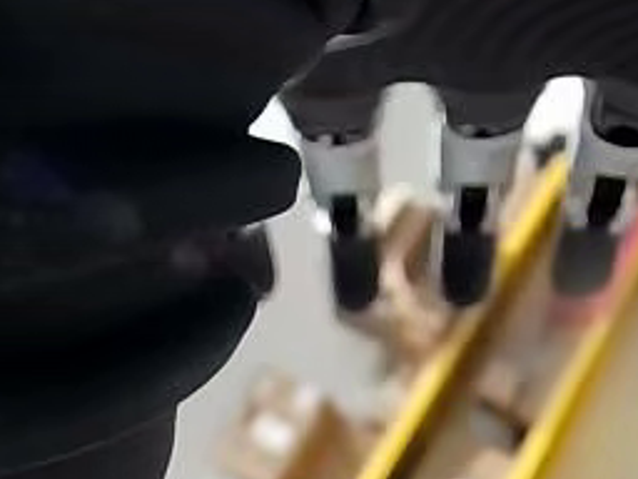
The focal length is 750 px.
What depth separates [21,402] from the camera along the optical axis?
0.060m

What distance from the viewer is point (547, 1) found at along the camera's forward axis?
8.0cm

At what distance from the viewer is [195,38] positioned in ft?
0.202

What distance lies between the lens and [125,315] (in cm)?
6.6

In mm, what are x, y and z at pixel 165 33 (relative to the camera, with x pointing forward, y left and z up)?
(60, 11, 15)

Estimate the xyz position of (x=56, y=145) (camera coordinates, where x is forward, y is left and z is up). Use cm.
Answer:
(5.9, 1.9, 0.6)

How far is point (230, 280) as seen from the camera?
7.3 cm

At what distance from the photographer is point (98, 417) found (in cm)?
6.3

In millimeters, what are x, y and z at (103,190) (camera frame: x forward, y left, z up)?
(58, 16, 3)

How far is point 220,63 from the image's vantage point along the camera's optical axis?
6.4 centimetres

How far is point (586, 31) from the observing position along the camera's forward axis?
0.083m

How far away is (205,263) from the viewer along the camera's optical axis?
0.072m
